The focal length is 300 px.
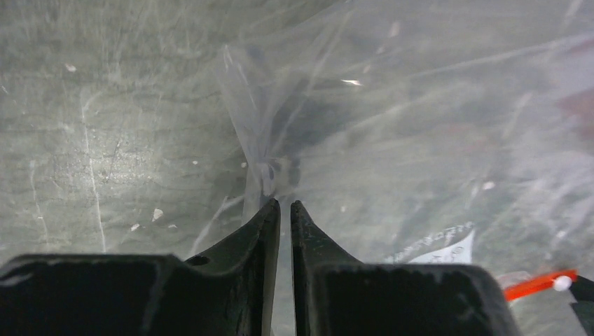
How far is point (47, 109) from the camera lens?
4.64 inches

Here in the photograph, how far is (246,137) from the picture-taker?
0.472 ft

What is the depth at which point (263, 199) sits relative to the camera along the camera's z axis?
16.0cm

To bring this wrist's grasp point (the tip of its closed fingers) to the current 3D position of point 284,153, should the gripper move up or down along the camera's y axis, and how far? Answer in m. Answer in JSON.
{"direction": "up", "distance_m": 0.026}

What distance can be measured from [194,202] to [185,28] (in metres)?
0.080

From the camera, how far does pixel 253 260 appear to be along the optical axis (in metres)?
0.078

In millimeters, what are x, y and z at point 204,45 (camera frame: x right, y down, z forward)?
(-37, -51, 123)

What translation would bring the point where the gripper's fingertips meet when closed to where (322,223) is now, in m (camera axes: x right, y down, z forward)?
(0.022, 0.014, 0.029)

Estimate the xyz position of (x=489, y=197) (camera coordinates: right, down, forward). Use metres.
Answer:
(0.134, 0.019, 0.208)

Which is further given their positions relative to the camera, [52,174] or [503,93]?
[503,93]

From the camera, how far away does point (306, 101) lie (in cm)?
14.4

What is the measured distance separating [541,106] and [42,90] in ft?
0.851

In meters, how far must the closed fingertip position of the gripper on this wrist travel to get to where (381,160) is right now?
0.062

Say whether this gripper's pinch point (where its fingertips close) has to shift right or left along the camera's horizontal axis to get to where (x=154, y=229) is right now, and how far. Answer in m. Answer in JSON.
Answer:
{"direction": "left", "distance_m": 0.065}

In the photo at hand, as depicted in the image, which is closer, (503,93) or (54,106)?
(54,106)

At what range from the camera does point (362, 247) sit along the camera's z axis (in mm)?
196

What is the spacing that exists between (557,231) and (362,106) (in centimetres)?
22.1

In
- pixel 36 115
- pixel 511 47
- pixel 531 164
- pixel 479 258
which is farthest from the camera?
pixel 479 258

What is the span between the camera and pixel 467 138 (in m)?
0.180

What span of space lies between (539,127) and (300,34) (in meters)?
0.169

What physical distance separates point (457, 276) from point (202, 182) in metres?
0.131

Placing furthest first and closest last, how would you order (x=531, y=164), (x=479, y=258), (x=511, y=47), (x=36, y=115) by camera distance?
(x=479, y=258) → (x=531, y=164) → (x=511, y=47) → (x=36, y=115)

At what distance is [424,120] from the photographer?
16.7 centimetres

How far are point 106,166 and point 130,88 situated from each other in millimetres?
37

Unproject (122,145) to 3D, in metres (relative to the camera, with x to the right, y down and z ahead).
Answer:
(-0.075, -0.010, 0.131)

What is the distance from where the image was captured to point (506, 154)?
19.4cm

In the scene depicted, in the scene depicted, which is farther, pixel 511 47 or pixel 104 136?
pixel 511 47
